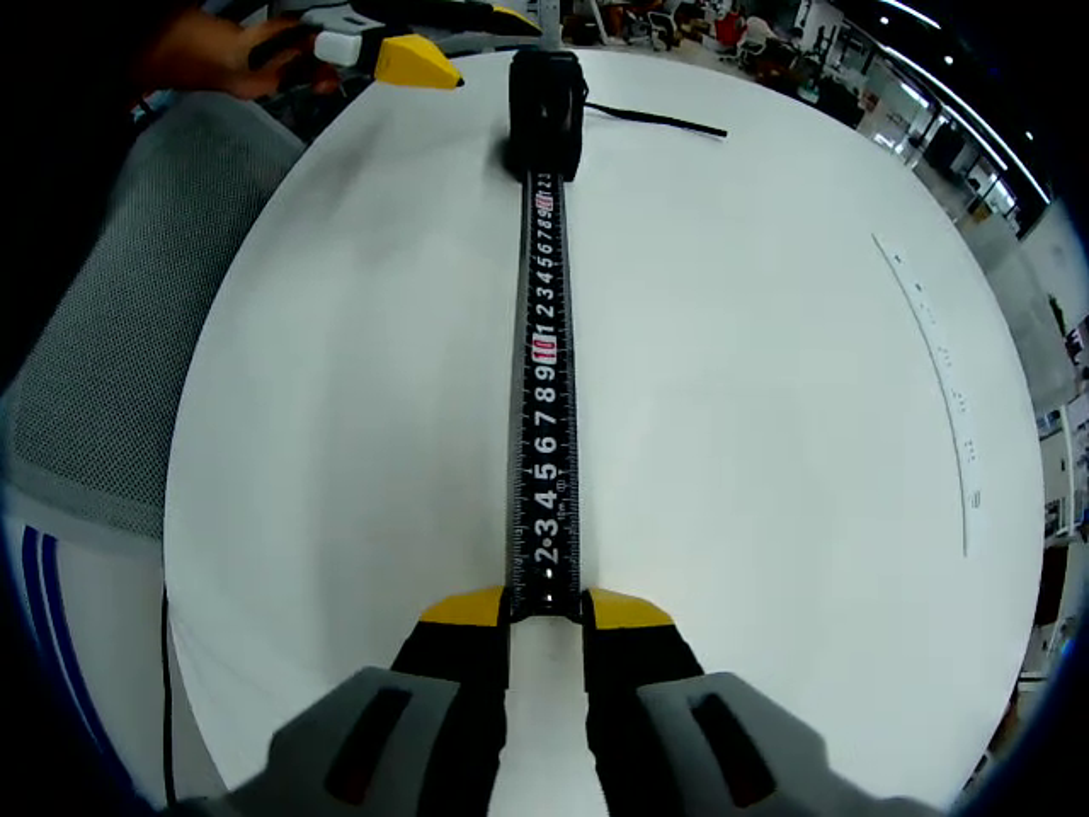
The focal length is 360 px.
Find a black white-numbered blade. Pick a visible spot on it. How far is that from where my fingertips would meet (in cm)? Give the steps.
Where the fingertips would meet: at (557, 583), depth ≈ 12.5 cm
Black white-numbered blade: at (541, 540), depth ≈ 11.4 cm
Ahead = object depth − fingertip depth = 11.4 − 12.5 = -1.1 cm
Right of the fingertips ≈ -0.6 cm
Down from the fingertips ≈ -2.2 cm
Total distance = √(ahead² + right² + down²) = √((-1.1)² + (-0.6)² + (-2.2)²) = 2.5 cm
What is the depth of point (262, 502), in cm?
13.4
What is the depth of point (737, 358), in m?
0.15
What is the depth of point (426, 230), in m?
0.18
